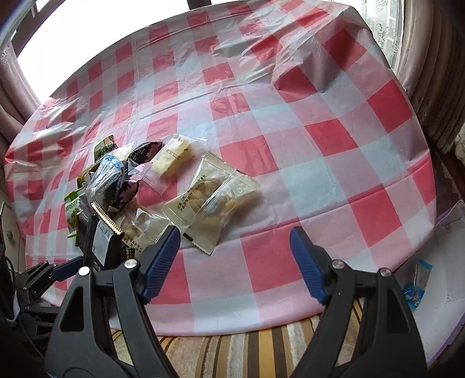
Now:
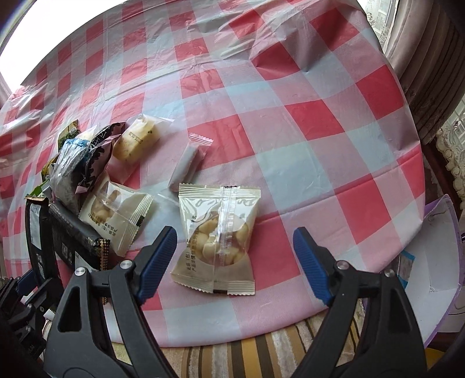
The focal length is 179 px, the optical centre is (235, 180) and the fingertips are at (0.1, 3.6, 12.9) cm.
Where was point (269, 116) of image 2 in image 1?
[290, 135]
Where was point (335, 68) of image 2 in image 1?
[348, 87]
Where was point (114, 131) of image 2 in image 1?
[152, 149]
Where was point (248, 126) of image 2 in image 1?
[272, 145]
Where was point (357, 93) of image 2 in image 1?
[368, 109]
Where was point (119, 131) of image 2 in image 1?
[157, 149]
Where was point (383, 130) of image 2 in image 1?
[394, 142]
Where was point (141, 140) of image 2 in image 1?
[178, 156]
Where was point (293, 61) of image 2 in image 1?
[310, 83]
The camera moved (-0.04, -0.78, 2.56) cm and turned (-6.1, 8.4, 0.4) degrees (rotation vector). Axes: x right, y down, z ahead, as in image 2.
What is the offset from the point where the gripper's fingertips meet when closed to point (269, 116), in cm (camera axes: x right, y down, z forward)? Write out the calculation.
Same point in image 1: (290, 135)
Lens distortion: small
Without the rotation = (290, 135) rotated by (6.1, -8.4, -0.4) degrees = (263, 116)
Shift in x = 263 - 269 = -6 px, too small to triangulate
Depth by eye ~ 18.3 cm
Right of the camera ~ 3.7 cm
Down from the camera ~ -7.0 cm
From the fingertips = (right, down, depth) - fingertips = (3.7, -7.0, 18.3) - (0.1, 3.6, 12.9) = (3.6, -10.6, 5.4) cm
Between the fingers? no
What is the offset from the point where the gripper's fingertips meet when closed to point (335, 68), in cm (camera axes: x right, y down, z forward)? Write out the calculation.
Same point in image 1: (348, 87)
Lens distortion: too large to triangulate
Depth by eye ~ 17.5 cm
Right of the camera ~ 13.3 cm
Down from the camera ~ -14.9 cm
From the fingertips = (right, down, depth) - fingertips = (13.3, -14.9, 17.5) - (0.1, 3.6, 12.9) = (13.2, -18.5, 4.6) cm
Between the fingers? no
